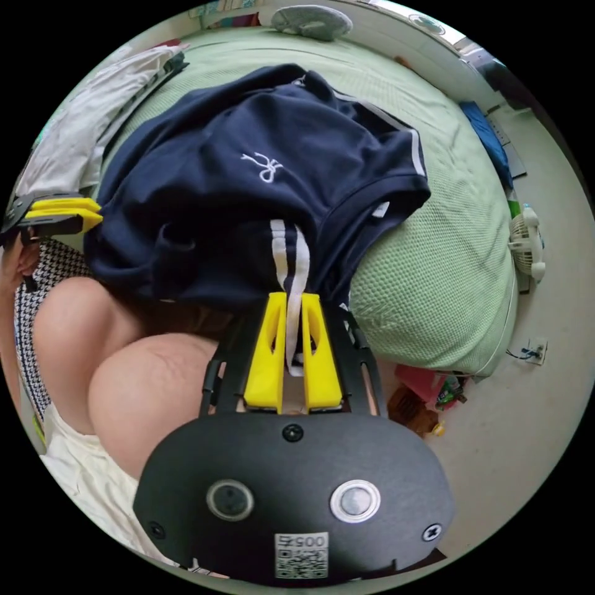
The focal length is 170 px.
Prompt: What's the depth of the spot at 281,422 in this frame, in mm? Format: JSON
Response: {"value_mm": 47}

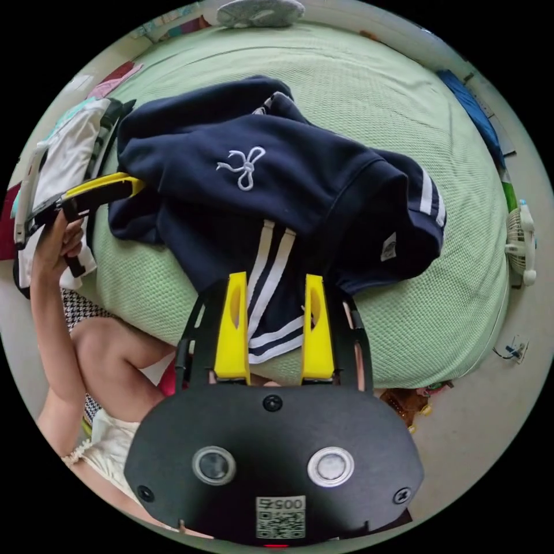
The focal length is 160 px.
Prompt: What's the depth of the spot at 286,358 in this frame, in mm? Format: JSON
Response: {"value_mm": 183}

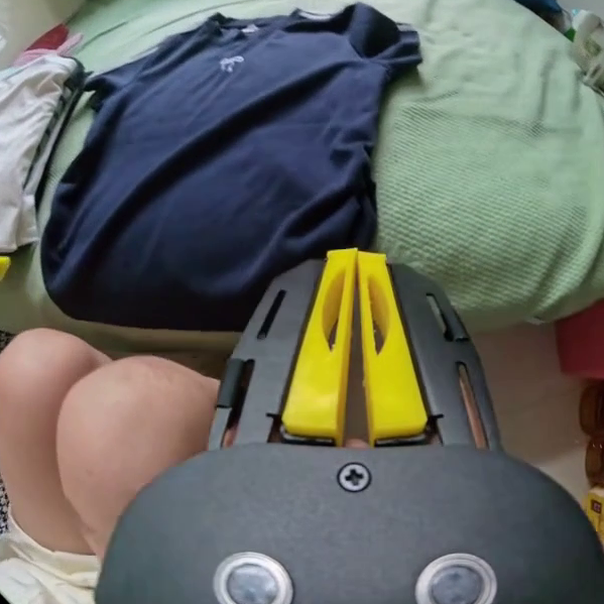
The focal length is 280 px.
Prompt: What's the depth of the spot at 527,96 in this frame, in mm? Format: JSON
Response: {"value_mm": 261}

